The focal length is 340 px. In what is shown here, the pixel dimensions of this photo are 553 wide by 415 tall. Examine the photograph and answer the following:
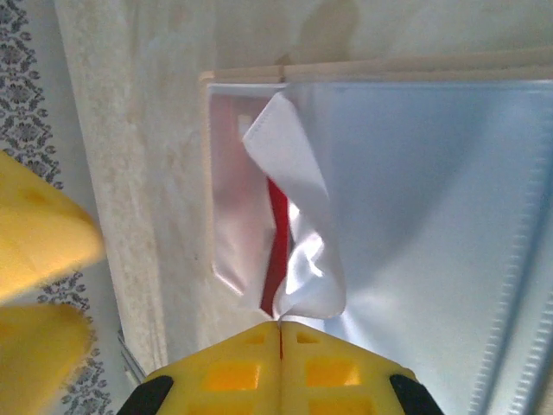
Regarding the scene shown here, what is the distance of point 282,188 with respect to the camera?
0.123m

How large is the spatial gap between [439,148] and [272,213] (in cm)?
7.2

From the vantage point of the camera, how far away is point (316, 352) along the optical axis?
7.3 centimetres

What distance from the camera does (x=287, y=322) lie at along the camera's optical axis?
8.9 cm

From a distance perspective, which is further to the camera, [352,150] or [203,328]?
[203,328]

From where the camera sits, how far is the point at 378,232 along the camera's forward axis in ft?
0.325

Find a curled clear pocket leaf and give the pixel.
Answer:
(298, 199)

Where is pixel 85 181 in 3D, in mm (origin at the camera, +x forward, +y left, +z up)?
(583, 331, 52)

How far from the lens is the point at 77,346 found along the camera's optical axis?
2.78 inches

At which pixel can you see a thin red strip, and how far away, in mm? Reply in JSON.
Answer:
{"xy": [276, 217], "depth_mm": 136}

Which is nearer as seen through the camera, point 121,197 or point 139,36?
point 139,36

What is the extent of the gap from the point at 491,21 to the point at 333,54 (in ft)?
0.143

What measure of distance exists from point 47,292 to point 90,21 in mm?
434

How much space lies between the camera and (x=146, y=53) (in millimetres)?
230

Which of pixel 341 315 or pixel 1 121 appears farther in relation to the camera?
pixel 1 121

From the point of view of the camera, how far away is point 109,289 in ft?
1.985

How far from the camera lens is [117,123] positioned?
329 mm

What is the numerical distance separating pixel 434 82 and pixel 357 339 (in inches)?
3.09

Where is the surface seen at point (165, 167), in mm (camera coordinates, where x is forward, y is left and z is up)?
(241, 79, 31)
